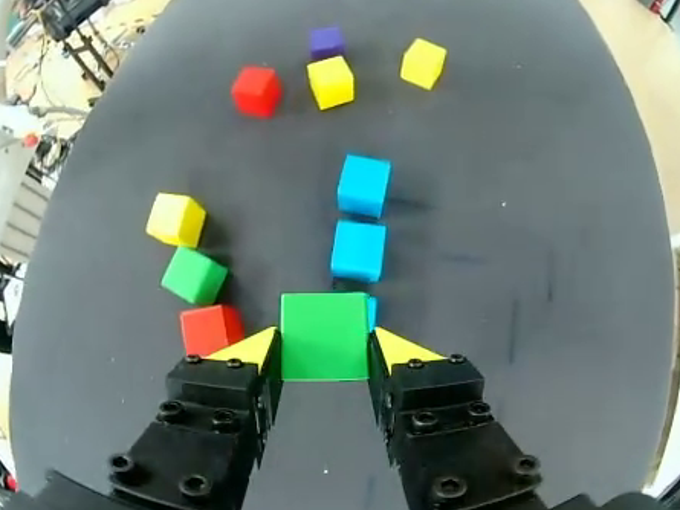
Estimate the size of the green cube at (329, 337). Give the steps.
Physical size ≈ 2.9 cm
Endpoints: (281, 337), (367, 337)
Size in the image = 367 - 281 = 86 px
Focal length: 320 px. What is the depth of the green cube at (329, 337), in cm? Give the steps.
Depth = focal length × physical size / size in the image = 320 × 2.9 / 86 = 10.8 cm
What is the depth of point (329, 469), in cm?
16.6
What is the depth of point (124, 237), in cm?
23.7
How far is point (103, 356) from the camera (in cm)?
19.8
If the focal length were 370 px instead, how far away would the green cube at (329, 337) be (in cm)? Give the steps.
Depth = focal length × physical size / size in the image = 370 × 2.9 / 86 = 12.5 cm
